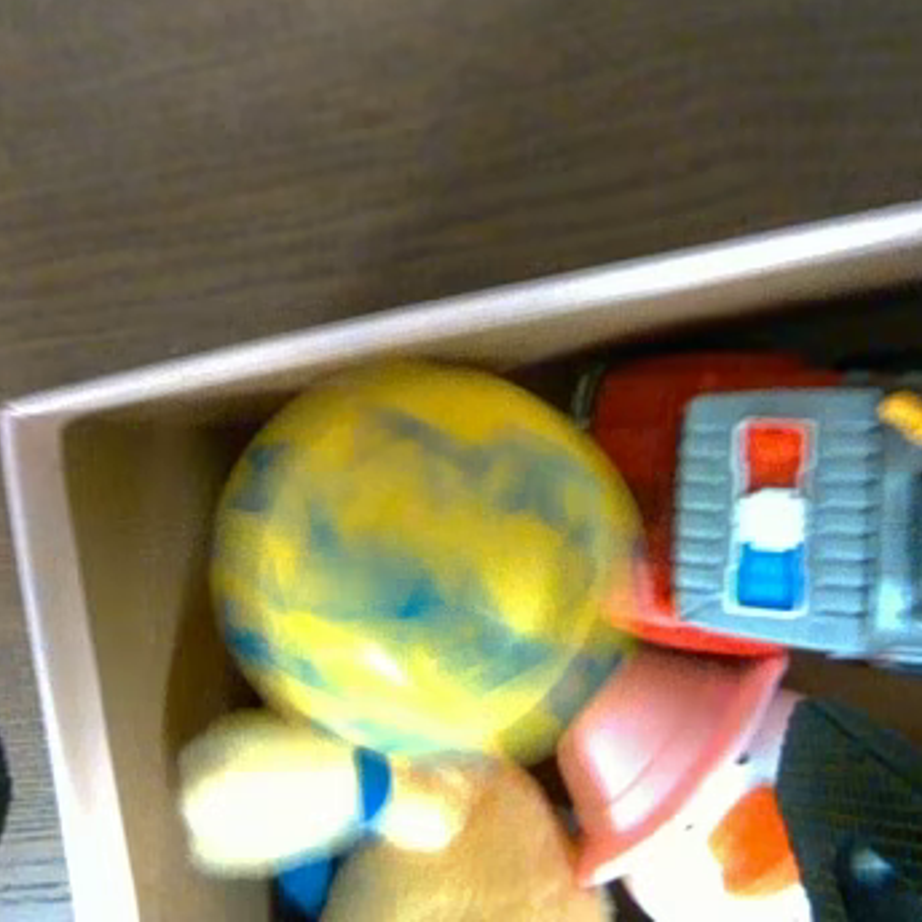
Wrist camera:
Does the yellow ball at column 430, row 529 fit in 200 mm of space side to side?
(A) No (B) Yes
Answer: B
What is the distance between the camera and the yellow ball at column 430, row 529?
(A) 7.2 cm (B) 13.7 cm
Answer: B
